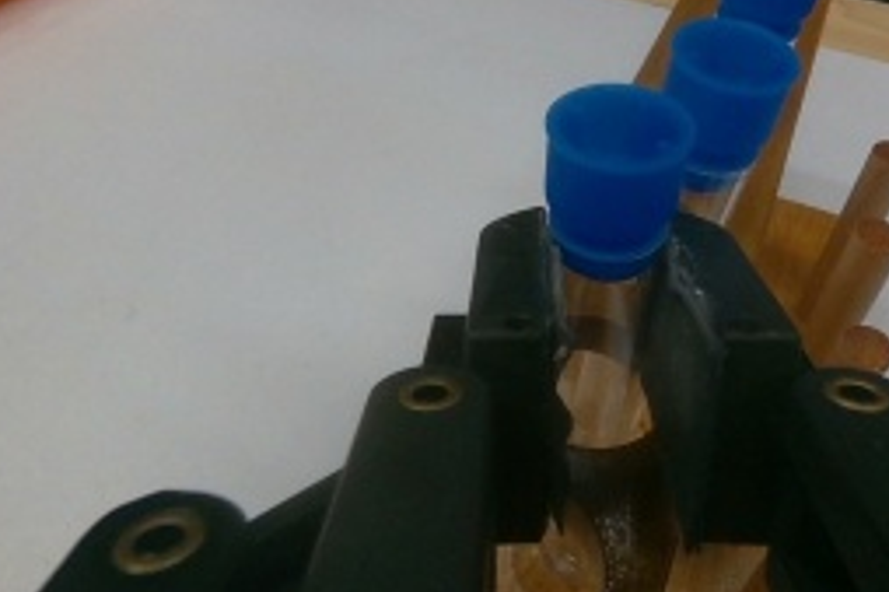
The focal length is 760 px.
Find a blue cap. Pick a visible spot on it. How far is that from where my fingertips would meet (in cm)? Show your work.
Where the fingertips would meet: pixel (583, 281), depth ≈ 11.2 cm
Blue cap: pixel (621, 131), depth ≈ 7.6 cm
Ahead = object depth - fingertip depth = 7.6 - 11.2 = -3.6 cm
Right of the fingertips ≈ 0.1 cm
Down from the fingertips ≈ -1.7 cm
Distance = sqrt(ahead^2 + right^2 + down^2) = sqrt((-3.6)^2 + 0.1^2 + (-1.7)^2) = 4.0 cm
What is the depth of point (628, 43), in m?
0.331
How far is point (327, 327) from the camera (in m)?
0.219
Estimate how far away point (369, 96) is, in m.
0.298
